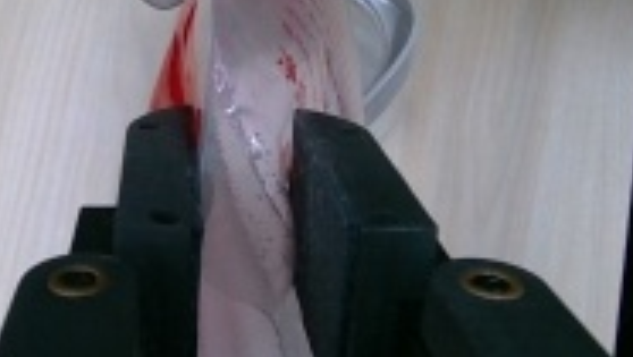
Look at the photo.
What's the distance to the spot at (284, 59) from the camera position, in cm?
About 12.1 centimeters
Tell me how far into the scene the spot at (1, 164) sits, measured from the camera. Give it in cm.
About 39.4 centimeters
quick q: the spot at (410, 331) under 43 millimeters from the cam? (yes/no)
No
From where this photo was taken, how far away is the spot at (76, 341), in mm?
About 65 millimeters
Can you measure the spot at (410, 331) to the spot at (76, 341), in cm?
About 3.9 centimeters
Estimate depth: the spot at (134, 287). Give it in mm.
About 73 millimeters
